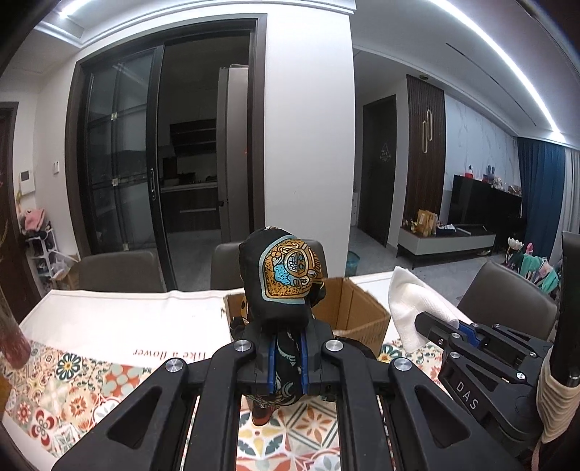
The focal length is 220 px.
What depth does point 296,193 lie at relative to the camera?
1377mm

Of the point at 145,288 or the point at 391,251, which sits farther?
the point at 391,251

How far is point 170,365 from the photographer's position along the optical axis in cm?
6.4

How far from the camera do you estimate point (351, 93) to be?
116.7 centimetres

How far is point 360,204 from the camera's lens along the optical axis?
11.720ft

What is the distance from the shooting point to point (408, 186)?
2.286 meters

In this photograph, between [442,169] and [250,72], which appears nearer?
[250,72]

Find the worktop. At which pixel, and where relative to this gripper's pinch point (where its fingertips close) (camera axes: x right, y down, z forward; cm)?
(108, 319), offset (-50.3, 17.0, 32.2)

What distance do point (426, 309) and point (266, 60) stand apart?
150.1 centimetres

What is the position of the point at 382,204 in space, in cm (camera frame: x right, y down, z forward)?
(134.5, -59.6, 292.9)

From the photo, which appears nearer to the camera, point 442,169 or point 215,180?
point 442,169

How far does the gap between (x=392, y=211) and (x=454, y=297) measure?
1.395 metres

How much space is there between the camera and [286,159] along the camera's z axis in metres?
1.287

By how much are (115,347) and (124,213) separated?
134.0 cm

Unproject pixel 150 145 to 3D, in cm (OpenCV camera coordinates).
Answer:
(-91.4, -67.5, 116.7)

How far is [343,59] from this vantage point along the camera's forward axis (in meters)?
1.060

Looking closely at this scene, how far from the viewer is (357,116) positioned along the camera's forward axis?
310.3 centimetres

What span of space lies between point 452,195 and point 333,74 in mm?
2296
